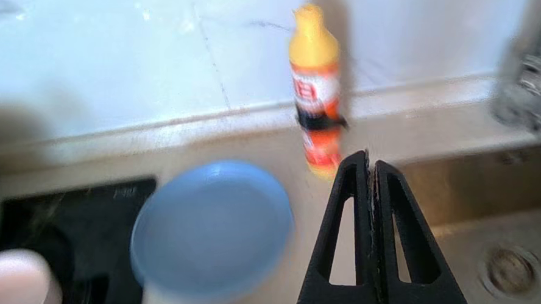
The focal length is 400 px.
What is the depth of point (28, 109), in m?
0.581
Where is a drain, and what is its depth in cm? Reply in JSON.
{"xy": [510, 275], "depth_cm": 71.6}
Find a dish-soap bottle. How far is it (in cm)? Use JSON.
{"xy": [312, 42], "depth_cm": 43.1}
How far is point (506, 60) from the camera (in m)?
0.630
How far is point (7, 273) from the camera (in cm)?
50.2
